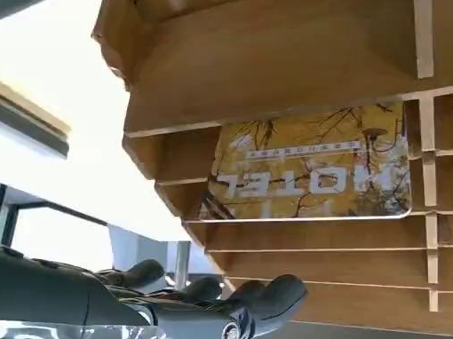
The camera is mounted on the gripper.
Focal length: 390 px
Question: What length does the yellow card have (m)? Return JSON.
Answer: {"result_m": 0.051}

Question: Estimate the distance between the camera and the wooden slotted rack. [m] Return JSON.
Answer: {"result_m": 0.105}

